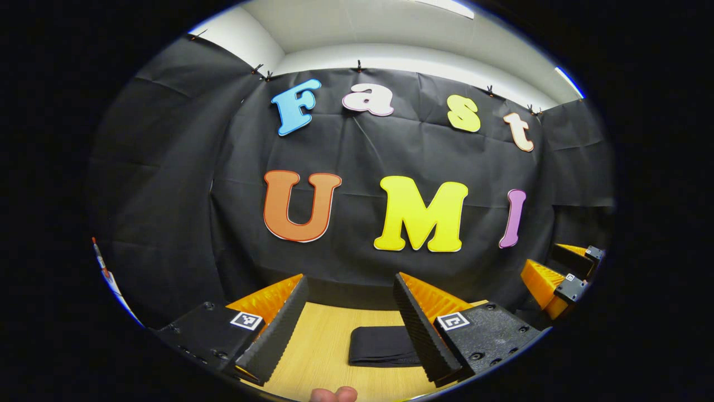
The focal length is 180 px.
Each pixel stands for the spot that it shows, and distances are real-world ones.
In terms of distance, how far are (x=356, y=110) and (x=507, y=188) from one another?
78.5 centimetres

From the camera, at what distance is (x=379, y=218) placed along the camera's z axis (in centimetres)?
64.0

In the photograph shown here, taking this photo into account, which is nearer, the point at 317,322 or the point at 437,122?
the point at 317,322

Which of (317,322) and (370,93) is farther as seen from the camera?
(370,93)

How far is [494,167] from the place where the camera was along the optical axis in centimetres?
61.5

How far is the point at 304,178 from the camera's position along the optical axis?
0.670 meters

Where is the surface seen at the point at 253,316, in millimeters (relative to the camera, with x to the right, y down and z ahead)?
(-52, 65, 62)

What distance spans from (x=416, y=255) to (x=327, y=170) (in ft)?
1.643

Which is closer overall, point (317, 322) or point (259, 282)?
point (317, 322)

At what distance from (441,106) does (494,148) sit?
1.101 feet

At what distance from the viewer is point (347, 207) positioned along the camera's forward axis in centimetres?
65.5

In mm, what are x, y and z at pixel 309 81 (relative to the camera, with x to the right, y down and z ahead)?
(-233, -701, 678)

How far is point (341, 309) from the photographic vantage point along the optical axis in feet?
2.133

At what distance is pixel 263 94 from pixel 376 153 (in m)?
0.713

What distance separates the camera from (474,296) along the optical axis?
606 mm

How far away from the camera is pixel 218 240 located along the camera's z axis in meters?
0.630

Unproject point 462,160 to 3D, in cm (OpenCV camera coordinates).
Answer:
(43.7, -20.3, 62.4)

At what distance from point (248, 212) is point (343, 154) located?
47.9 cm

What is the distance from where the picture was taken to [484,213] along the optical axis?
606mm

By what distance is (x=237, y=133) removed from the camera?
66.0cm

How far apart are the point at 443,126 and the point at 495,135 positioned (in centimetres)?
31.9
